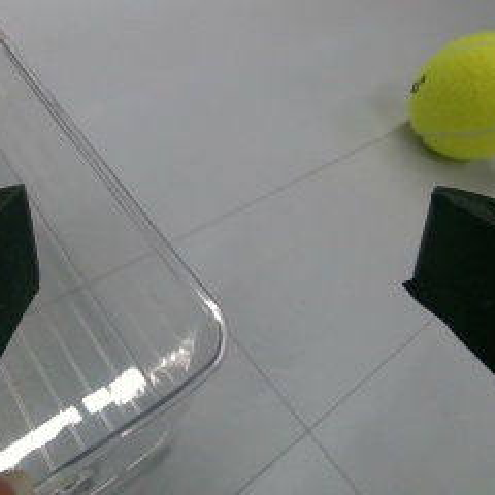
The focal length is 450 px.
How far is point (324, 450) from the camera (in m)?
0.15
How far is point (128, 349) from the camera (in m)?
0.16
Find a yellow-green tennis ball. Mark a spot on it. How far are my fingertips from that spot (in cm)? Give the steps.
Where the fingertips would meet: at (217, 228), depth: about 10.8 cm
Yellow-green tennis ball: at (481, 91), depth: about 22.0 cm
Forward = object depth - fingertip depth = 22.0 - 10.8 = 11.2 cm
Right of the fingertips: about 13.6 cm
Down from the fingertips: about -7.3 cm
Total distance = sqrt(forward^2 + right^2 + down^2) = sqrt(11.2^2 + 13.6^2 + (-7.3)^2) = 19.1 cm
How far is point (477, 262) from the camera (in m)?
0.08
